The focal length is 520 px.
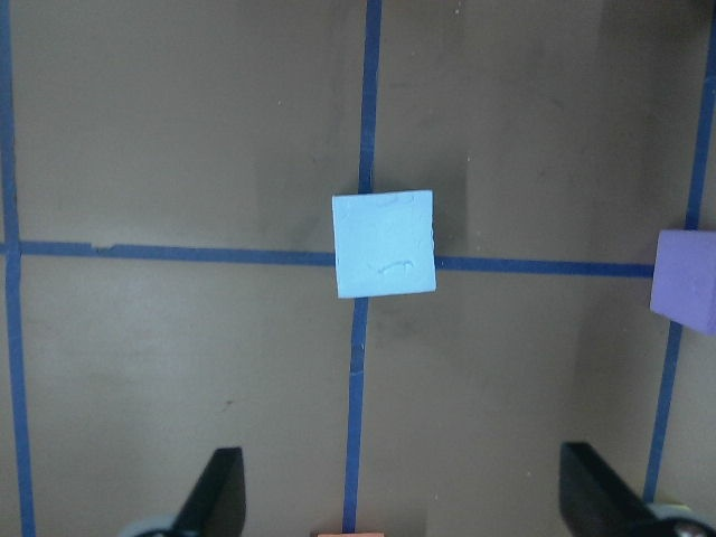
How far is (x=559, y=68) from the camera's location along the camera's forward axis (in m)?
0.356

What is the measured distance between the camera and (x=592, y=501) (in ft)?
0.406

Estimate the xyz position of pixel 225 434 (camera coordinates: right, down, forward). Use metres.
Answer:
(-0.102, 0.125, 0.392)

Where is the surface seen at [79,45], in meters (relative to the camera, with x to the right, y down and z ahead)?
(-0.185, -0.148, 0.342)

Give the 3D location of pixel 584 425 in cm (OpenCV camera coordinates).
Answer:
(17.3, 12.1, 40.1)

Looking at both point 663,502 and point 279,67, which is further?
point 663,502

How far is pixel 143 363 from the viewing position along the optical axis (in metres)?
0.380

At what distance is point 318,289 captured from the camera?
0.376 metres

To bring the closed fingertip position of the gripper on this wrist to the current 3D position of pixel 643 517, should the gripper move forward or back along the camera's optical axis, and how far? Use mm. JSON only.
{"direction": "back", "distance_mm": 50}

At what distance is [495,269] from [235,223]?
18.9 centimetres

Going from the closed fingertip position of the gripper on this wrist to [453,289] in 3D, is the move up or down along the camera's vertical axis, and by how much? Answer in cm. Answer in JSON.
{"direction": "up", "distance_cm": 4.3}

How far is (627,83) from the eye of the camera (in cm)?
35.9

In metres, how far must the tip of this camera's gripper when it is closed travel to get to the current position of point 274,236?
0.234

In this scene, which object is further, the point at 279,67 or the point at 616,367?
the point at 616,367

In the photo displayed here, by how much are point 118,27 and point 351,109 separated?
162mm

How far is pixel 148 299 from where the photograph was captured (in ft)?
1.221

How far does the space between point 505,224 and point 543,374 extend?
0.118m

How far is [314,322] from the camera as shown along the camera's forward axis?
0.380 m

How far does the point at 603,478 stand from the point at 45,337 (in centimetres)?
38.0

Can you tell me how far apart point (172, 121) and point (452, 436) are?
1.003ft

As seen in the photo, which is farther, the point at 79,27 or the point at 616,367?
the point at 616,367

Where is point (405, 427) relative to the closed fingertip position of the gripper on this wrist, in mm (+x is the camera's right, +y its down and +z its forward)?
(23, 64, 236)

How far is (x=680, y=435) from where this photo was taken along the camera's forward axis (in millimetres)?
406

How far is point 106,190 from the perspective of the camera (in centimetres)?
35.8

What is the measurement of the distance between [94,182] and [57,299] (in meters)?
0.088
